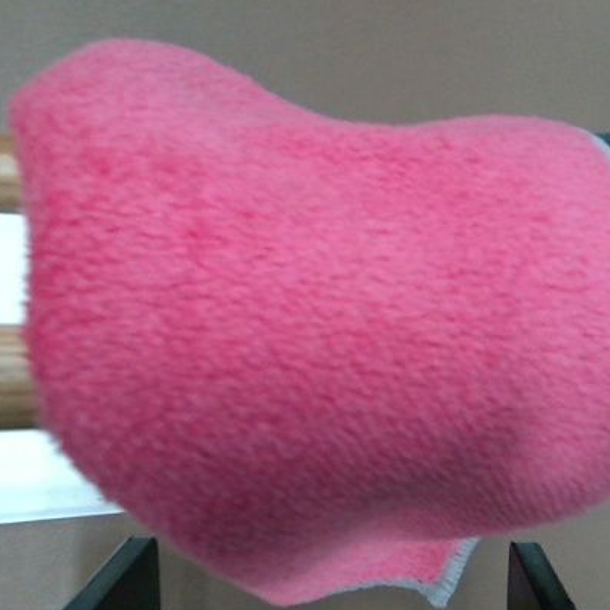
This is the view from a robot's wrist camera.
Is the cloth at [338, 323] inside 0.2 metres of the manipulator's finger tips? yes
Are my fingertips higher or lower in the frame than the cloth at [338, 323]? lower
